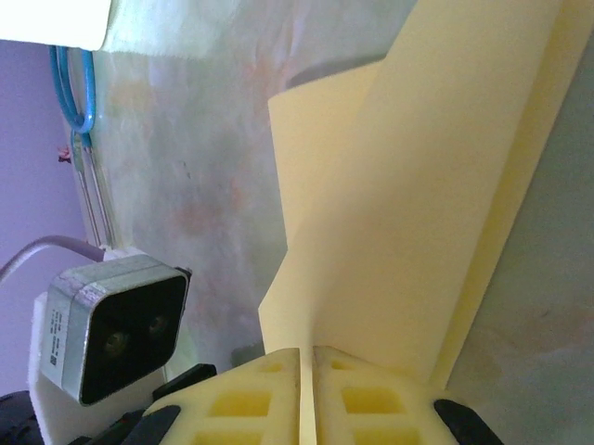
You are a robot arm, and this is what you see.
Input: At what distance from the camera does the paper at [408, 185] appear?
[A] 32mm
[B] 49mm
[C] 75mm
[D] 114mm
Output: [C] 75mm
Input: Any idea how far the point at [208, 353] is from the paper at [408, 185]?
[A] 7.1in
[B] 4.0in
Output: [A] 7.1in
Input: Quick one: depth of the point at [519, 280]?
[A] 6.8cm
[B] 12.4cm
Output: [A] 6.8cm
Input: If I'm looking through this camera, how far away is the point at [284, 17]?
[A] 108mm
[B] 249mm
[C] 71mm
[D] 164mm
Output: [A] 108mm
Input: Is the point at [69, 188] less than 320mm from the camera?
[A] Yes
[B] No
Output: [B] No
